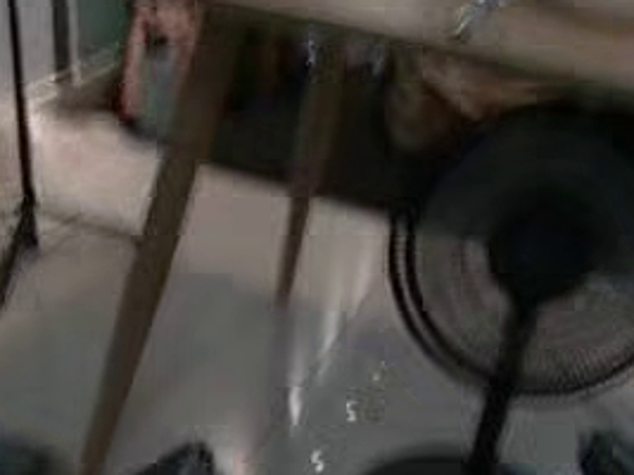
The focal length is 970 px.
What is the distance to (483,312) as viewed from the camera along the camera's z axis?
3.439 ft

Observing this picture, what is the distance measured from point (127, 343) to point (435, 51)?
483mm

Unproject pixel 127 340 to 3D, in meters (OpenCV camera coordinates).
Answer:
(-0.212, 0.116, 1.076)

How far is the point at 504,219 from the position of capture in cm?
103.0

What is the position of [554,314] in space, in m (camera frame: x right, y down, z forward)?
(0.258, 0.085, 1.050)

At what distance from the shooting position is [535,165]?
1.014 meters

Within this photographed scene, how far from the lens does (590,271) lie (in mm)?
1037

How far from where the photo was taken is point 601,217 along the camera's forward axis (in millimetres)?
1024

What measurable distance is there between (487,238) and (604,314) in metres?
0.153

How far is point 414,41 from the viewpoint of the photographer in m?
0.825

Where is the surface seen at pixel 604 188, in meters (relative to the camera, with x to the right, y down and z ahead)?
(0.298, -0.049, 1.016)

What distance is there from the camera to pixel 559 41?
2.812 feet

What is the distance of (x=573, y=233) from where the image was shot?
1.030 m

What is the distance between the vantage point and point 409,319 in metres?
1.037

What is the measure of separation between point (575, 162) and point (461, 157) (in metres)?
0.116
